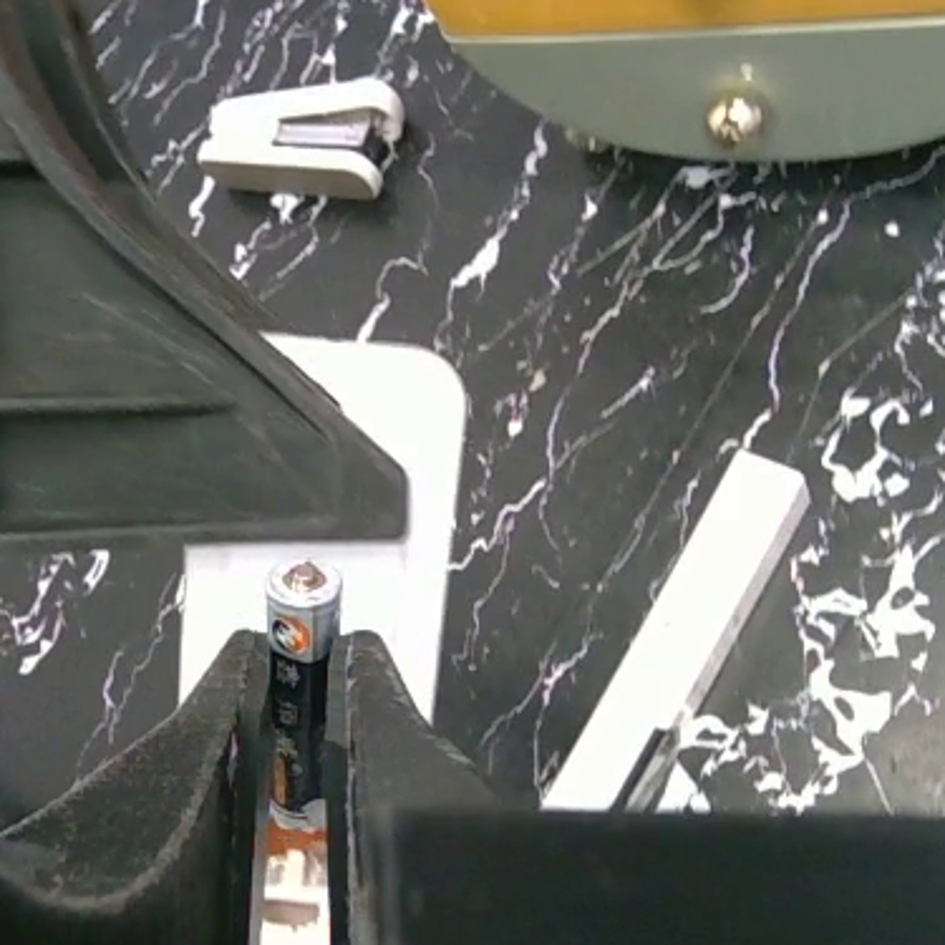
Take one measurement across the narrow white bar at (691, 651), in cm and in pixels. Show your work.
Actual span ~ 2.9 cm
Opposite edges: (643, 624), (720, 667)
Span in the image = sqrt((720 - 643)**2 + (667 - 624)**2) = 88 px
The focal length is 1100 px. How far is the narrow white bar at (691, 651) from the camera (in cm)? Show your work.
Distance = focal length * actual span / span in the image = 1100 * 2.9 / 88 = 36.2 cm
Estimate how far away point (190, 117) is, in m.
0.61
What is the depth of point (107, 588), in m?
0.53
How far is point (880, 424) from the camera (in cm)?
39.5
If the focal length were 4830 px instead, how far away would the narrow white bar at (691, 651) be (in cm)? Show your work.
Distance = focal length * actual span / span in the image = 4830 * 2.9 / 88 = 159.2 cm
